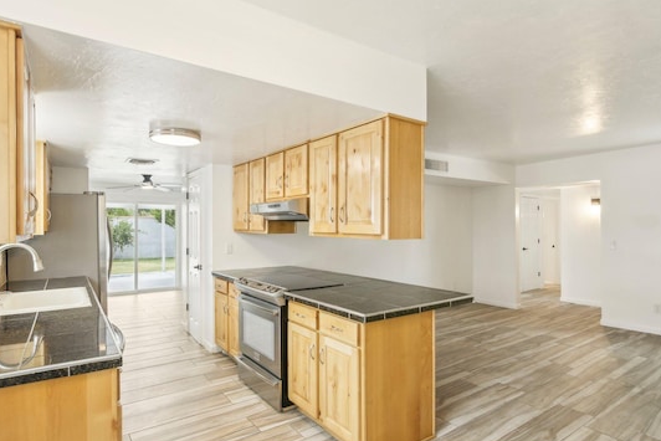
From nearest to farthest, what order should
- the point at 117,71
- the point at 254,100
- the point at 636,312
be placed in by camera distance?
the point at 117,71
the point at 254,100
the point at 636,312

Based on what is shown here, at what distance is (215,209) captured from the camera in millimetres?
4211

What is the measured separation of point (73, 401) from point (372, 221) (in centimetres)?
175

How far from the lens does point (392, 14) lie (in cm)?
175

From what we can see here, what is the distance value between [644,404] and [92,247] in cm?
534

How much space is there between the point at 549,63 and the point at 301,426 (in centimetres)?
296

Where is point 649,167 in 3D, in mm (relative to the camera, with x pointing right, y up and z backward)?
(4180, 702, -5022)

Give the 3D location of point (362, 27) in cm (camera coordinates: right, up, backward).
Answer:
(16, 98, -186)

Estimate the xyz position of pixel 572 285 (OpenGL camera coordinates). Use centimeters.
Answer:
(452, -122, -707)

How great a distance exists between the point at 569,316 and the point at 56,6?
7.12m

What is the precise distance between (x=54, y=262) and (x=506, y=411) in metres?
4.47

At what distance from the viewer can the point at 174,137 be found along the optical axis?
264 cm

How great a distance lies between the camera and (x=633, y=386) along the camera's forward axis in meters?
3.36

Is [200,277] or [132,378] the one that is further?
[200,277]

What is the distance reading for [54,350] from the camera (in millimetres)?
1404

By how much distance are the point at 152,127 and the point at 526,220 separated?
25.0 ft

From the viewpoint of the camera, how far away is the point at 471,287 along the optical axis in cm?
705

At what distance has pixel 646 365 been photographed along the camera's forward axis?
3867mm

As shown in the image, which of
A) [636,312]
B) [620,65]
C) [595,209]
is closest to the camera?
[620,65]

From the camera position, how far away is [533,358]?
4.05 m

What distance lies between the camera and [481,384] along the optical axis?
132 inches

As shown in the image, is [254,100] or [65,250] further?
[65,250]
